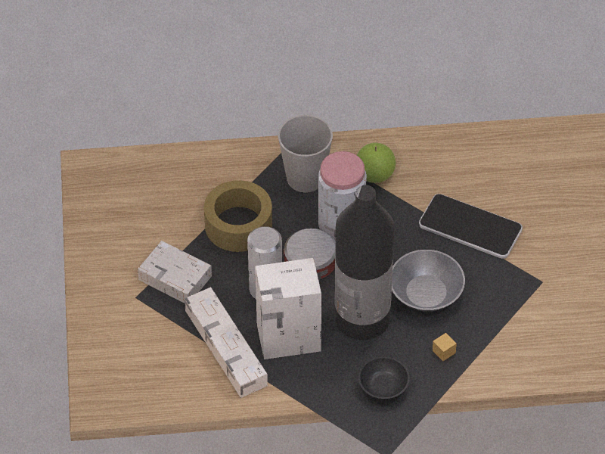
1. Is the can near 312,248 out past 6 m from the camera? Format: JSON
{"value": false}
2. Not the pixel distance, the real one: how far is the box near 288,308 from the can near 312,248? In meters, please. Format: JSON
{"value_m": 0.21}
3. Where along the depth axis is the box near 288,308, counting from the camera? In meters, please. Format: JSON
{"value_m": 3.69}
4. Find which of the block near 444,346 and the spot at 302,111 lies farther from the camera. Format: JSON
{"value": "spot at 302,111"}
5. The block near 444,346 and the jar near 338,187: distance? In meters, please. Format: JSON
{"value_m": 0.30}
6. Does the jar near 338,187 sit beyond the 7.9 m mark from the camera? Format: JSON
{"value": false}
7. What's the z-distance of the spot at 421,21 from the camera? In meters, please. Format: JSON
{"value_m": 5.08}
8. Could you estimate how far the spot at 321,122 is from the camera? In meters, please. Format: JSON
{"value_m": 3.94}
